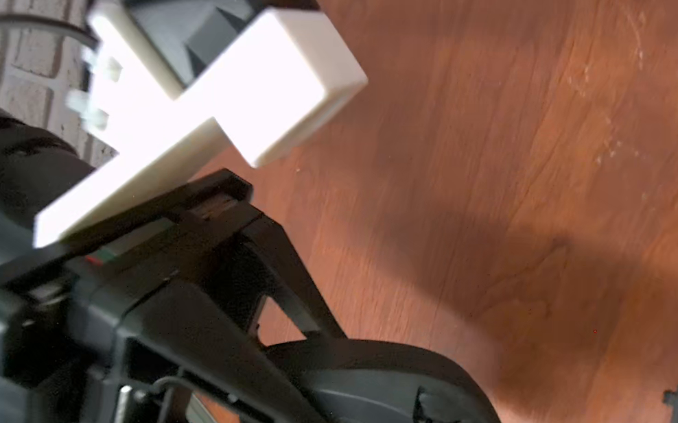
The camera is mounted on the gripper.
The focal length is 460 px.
| more remote of the mouse at (427, 383) and the spot at pixel (646, 329) | the spot at pixel (646, 329) |
| depth at the spot at pixel (290, 408) | 134 mm |
| distance camera to the spot at pixel (254, 11) | 111 mm |
| farther from camera (the spot at pixel (254, 413) vs the spot at pixel (11, 200)) | the spot at pixel (11, 200) |
